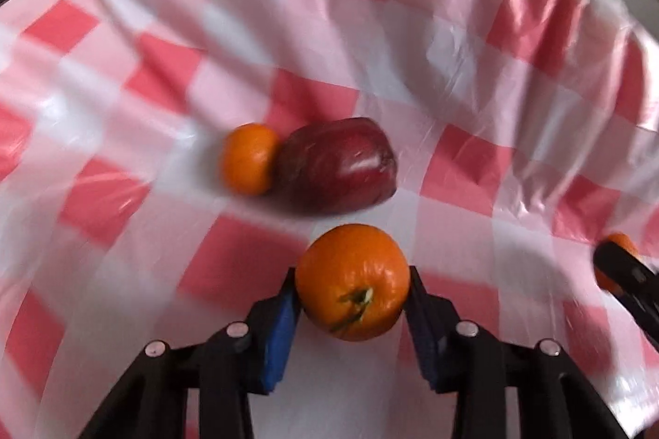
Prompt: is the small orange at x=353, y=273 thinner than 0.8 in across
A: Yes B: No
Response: B

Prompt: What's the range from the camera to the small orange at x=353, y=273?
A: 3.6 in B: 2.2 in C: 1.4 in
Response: A

